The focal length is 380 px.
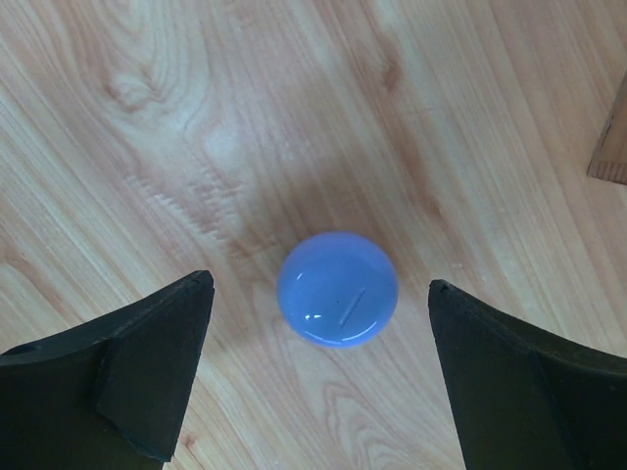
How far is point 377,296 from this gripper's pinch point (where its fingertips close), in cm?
2.4

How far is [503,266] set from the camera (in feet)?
0.547

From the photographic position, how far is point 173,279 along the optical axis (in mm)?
171

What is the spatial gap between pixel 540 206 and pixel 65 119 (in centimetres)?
19.8

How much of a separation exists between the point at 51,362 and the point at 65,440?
0.60 inches

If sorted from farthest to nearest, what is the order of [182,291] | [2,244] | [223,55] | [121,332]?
[2,244] > [223,55] > [182,291] > [121,332]

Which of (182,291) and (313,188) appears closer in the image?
(182,291)

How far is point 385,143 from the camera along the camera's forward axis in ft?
0.502

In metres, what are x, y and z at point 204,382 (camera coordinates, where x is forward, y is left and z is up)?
(0.185, 0.056, -0.070)

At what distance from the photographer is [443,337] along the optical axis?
130 millimetres

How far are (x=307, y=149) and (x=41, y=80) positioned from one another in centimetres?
10.8

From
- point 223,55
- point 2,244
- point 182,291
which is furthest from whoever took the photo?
point 2,244

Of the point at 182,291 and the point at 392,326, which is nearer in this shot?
the point at 182,291

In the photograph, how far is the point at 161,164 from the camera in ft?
0.515

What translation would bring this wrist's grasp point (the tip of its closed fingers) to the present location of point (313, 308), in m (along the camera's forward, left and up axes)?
(0.001, 0.002, -0.009)

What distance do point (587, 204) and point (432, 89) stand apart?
0.268 ft

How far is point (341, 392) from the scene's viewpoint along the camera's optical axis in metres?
0.186

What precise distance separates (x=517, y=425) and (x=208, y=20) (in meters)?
0.160

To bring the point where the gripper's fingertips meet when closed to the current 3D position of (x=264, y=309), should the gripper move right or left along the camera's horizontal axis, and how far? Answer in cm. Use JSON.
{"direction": "left", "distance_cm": 2.4}

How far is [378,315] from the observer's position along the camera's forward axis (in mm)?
152

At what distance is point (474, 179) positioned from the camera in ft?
0.513

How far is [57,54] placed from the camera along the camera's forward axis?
14.6cm

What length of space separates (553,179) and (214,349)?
16.7 centimetres

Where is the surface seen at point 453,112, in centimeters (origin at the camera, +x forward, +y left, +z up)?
(14.9, -5.2, 5.0)

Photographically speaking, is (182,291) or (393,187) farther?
(393,187)

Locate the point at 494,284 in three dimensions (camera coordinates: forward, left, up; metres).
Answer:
(0.169, -0.078, -0.020)

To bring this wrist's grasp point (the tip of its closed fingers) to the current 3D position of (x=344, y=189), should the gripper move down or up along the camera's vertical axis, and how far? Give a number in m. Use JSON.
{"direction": "up", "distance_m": 0.039}
